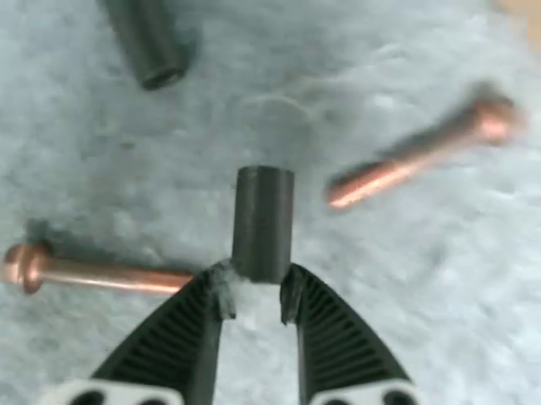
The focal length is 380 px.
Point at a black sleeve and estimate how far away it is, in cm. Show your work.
Position in the image: (262, 221)
Edges: (259, 283), (266, 167)
Span in pixels = sqrt((266 - 259)^2 + (283 - 167)^2) = 116 px
Physical span: about 3.4 cm
Depth = focal length * physical span / span in pixels = 380 * 3.4 / 116 = 11.1 cm
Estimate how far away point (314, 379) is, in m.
0.08
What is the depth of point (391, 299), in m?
0.15
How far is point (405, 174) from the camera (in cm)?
14.5
